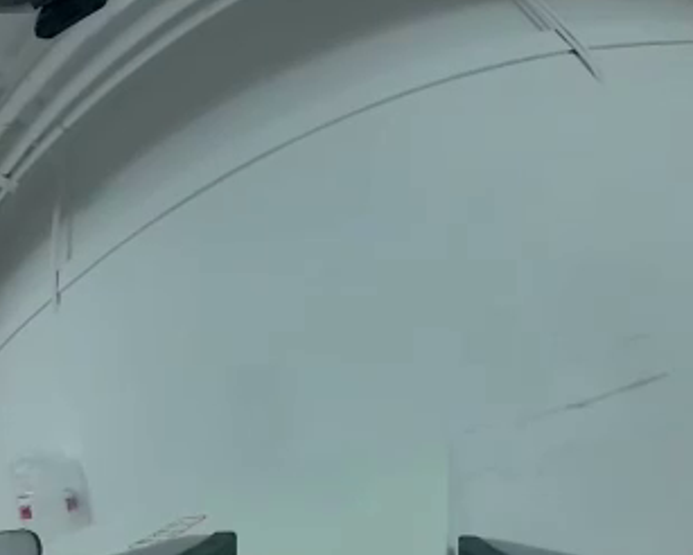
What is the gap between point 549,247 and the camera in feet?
2.801

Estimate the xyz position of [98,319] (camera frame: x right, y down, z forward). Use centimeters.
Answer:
(-112.4, 13.6, 134.9)

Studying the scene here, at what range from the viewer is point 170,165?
147.9 centimetres

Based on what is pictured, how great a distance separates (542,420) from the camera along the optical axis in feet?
2.336

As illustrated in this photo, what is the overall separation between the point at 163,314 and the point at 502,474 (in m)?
1.246

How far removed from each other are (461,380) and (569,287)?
0.374 m

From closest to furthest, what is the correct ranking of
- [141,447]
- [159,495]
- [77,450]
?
[159,495] < [141,447] < [77,450]

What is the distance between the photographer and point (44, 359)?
4.757 feet

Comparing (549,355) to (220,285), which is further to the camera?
(220,285)

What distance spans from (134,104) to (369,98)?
57.97 inches

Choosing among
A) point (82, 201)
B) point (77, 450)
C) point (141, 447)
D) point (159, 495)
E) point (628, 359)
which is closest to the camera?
point (628, 359)

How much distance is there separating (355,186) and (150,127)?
1.299 meters

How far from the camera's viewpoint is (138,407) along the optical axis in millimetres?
1114

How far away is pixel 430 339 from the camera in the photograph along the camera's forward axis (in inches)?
34.19

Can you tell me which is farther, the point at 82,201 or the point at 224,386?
the point at 82,201

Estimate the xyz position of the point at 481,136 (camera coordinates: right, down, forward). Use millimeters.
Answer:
(409, -447, 1028)

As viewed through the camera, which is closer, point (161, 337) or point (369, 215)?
point (369, 215)

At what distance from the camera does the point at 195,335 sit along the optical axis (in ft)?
3.681

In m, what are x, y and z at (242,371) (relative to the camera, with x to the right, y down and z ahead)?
(-0.329, 0.285, 1.013)

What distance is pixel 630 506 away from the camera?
0.561 meters

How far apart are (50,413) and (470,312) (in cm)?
197.4

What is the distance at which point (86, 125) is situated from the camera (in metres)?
1.660

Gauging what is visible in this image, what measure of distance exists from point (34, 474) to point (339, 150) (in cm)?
180.0
